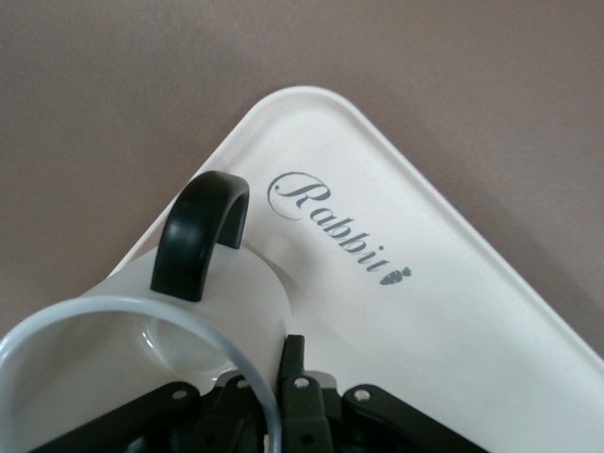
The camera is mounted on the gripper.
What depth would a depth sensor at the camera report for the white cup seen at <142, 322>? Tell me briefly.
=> 17.8 centimeters from the camera.
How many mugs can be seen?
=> Just one
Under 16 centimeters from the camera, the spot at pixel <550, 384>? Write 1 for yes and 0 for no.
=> 0
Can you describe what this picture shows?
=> A white mug with a black handle is by the black gripper jaws, with a white tray with printed lettering on a brownish-grey surface.
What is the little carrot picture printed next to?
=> It is printed next to the end of the word "Rabbit".
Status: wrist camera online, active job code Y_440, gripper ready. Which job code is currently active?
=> The active job code is Y_440.
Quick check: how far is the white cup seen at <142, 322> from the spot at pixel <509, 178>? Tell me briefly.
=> Close to 19.8 centimeters.
